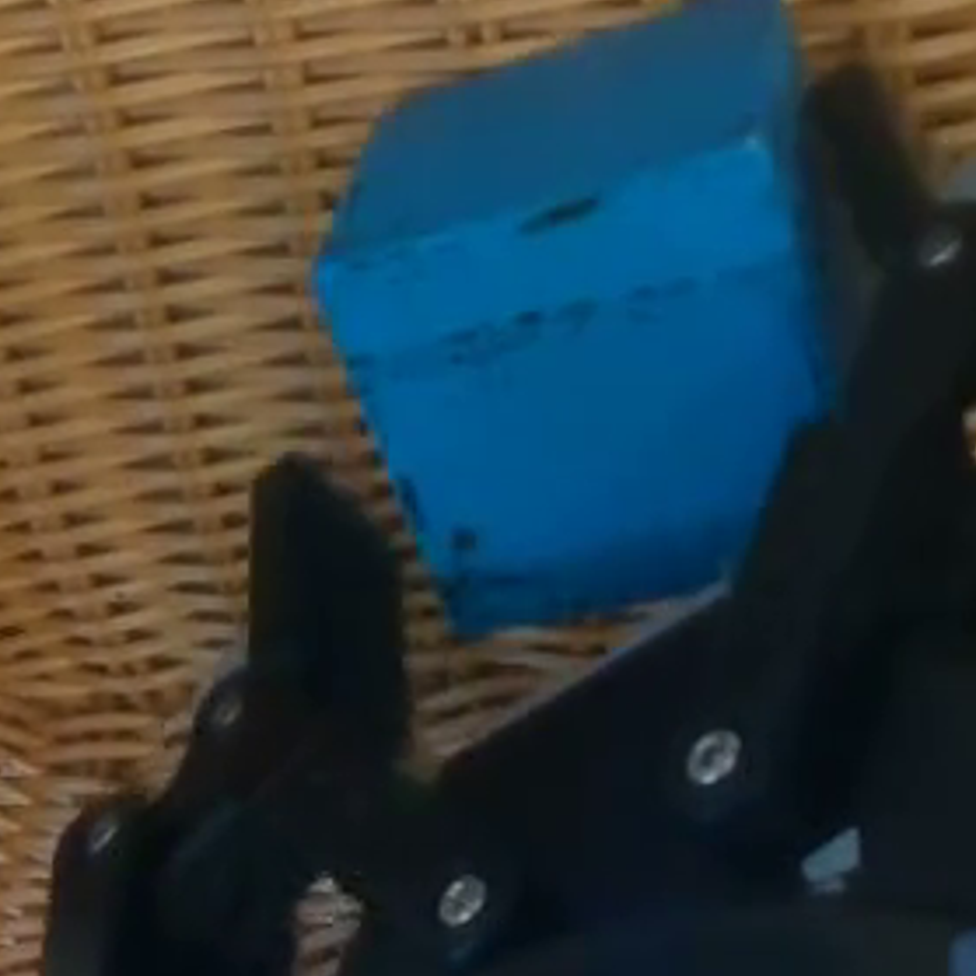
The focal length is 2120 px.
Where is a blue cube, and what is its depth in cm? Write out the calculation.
Location: (568, 274)
Edge pixels: (365, 408), (814, 252)
Size in the image = sqrt((814 - 365)**2 + (408 - 252)**2) = 475 px
True size ~ 5.2 cm
Distance from the camera = focal length * true size / size in the image = 2120 * 5.2 / 475 = 23.2 cm
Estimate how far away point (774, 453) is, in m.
0.232
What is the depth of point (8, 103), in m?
0.282
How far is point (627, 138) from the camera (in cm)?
22.9
